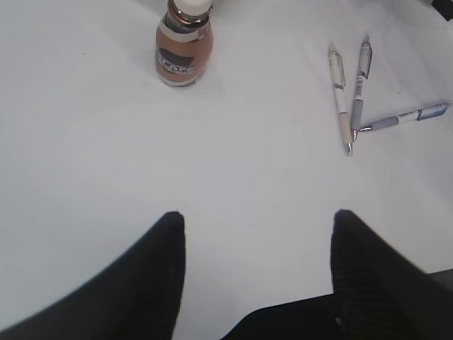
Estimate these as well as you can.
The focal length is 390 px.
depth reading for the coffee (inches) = 13.9
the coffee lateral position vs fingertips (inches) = 2.6 to the left
